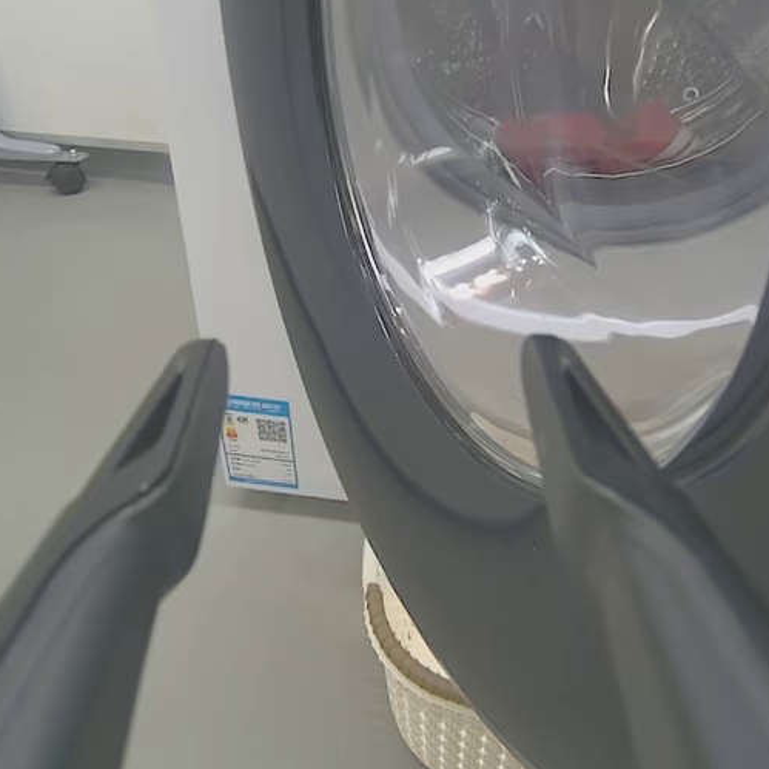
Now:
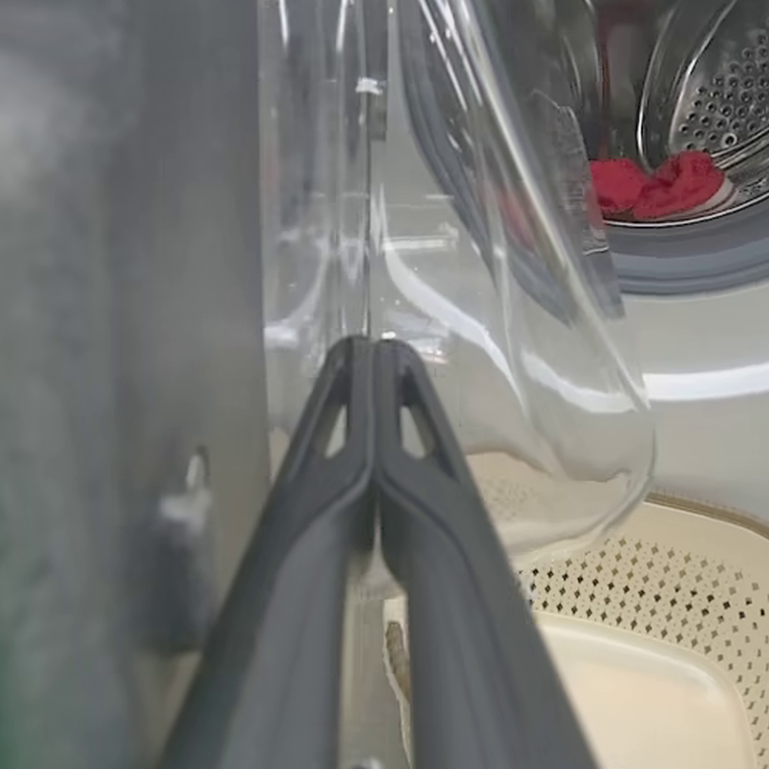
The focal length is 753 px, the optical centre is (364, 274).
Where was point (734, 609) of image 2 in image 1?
hidden
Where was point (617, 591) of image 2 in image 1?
hidden
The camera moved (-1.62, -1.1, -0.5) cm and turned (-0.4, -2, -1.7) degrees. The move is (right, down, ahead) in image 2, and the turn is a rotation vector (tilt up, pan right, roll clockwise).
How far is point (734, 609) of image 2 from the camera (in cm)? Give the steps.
In image 1: hidden, so can't triangulate
Depth by eye ≈ 51.0 cm
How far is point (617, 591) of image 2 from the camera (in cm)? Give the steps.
In image 1: hidden, so can't triangulate
Depth by eye ≈ 54.6 cm
